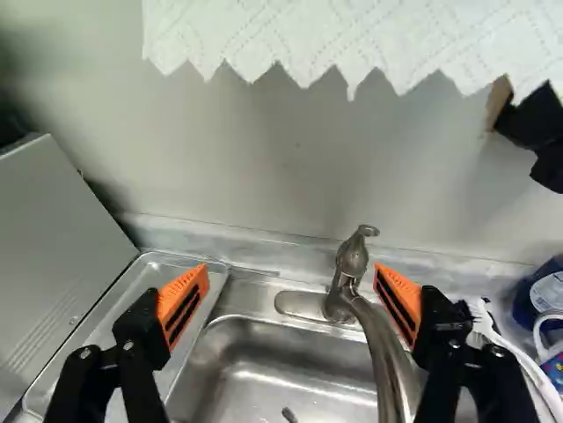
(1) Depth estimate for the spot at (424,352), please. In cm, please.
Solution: around 11.3 cm
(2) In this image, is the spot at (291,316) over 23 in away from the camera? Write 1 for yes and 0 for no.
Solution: 0
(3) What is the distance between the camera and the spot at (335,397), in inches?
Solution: around 19.0 in
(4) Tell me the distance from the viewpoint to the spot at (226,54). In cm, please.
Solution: around 8.9 cm
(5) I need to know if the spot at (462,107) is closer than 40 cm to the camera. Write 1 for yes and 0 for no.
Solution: 1
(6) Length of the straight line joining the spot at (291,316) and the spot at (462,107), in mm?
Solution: around 431 mm
